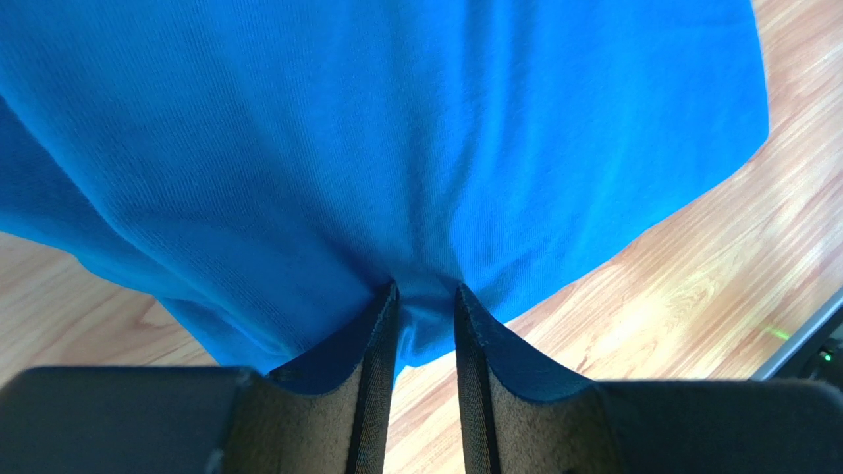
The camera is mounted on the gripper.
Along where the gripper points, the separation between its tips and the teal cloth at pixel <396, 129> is 0.030 m.
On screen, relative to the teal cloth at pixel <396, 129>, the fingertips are lower.
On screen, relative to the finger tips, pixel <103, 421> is lower.
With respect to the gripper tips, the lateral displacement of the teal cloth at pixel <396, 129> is 0.009 m to the left.
